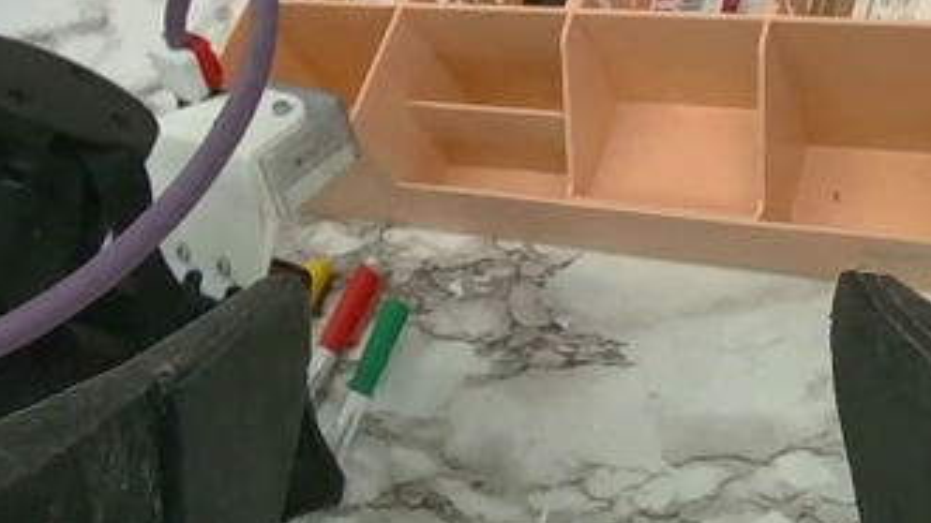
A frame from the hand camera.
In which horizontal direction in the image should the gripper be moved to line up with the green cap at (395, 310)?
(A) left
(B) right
(A) left
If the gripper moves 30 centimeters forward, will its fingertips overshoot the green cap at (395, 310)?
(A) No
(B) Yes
(B) Yes
